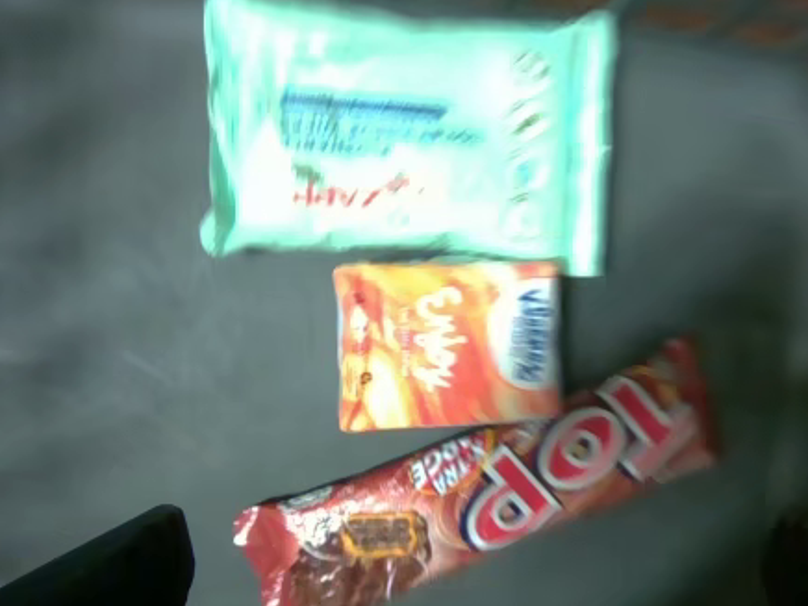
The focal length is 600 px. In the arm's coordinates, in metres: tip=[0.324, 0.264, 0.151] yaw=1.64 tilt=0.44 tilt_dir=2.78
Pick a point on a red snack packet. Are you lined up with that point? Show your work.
Red snack packet: at (343, 543)
Where the gripper would land: (410, 415)
Offset right in the image ≈ -0.021 m
Offset up in the image ≈ -0.047 m
Image right, in the arm's axes = (cos(yaw), sin(yaw)) = (cos(1.64), sin(1.64)) = (-0.069, 0.998)
Image up, in the arm's axes = (-sin(yaw), cos(yaw)) = (-0.998, -0.069)
Move = offset right * image right + offset up * image up = -0.021 * (-0.069, 0.998) + (-0.047) * (-0.998, -0.069) = (0.048, -0.018) m
Goal = tip + move = (0.324, 0.264) + (0.048, -0.018) = (0.372, 0.246) m
Distance to move = sqrt(0.048^2 + (-0.018)^2) = 0.051 m
Lined up (within 0.02 m)? 0.051 >= 0.02, so no
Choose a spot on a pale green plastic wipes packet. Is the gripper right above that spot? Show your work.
Pale green plastic wipes packet: at (414, 130)
Where the gripper would land: (410, 415)
Offset right in the image ≈ 0.000 m
Offset up in the image ≈ 0.090 m
Image right, in the arm's axes = (cos(yaw), sin(yaw)) = (cos(1.64), sin(1.64)) = (-0.069, 0.998)
Image up, in the arm's axes = (-sin(yaw), cos(yaw)) = (-0.998, -0.069)
Move = offset right * image right + offset up * image up = 0.000 * (-0.069, 0.998) + 0.090 * (-0.998, -0.069) = (-0.090, -0.006) m
Goal = tip + move = (0.324, 0.264) + (-0.090, -0.006) = (0.234, 0.258) m
Distance to move = sqrt((-0.090)^2 + (-0.006)^2) = 0.090 m
Lined up (within 0.02 m)? 0.090 >= 0.02, so no
